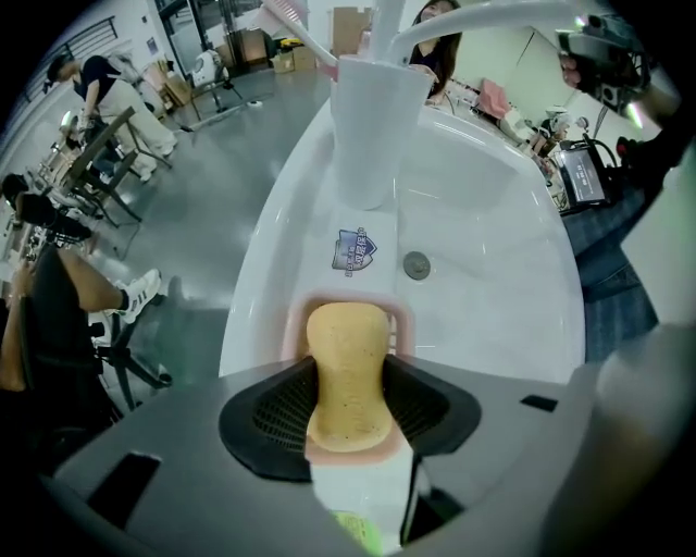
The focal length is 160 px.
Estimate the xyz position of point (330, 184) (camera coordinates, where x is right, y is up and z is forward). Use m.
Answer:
(-0.021, 0.095, 0.154)

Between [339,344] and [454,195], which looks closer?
[339,344]

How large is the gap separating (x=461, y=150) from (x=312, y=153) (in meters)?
0.261

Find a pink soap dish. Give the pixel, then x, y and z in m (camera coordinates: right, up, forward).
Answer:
[400,325], at (0.035, -0.034, 0.110)

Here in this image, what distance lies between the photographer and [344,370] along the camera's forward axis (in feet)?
0.288

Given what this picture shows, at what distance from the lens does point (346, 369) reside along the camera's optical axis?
88 mm

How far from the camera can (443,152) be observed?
0.763 feet

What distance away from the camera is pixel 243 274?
109 millimetres

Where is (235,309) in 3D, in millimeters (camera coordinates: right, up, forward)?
(-82, -23, 103)

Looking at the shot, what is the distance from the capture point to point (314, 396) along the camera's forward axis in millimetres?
87

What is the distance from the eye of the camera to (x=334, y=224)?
0.143 meters

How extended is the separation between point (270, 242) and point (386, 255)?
0.097 meters

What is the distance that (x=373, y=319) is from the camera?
0.098 meters

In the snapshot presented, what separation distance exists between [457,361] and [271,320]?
1.089 feet

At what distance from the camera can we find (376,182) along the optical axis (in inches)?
5.07

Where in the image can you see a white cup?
[369,130]

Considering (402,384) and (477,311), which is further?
(477,311)

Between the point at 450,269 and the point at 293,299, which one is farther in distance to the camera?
the point at 450,269

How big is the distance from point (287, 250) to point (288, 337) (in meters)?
0.065
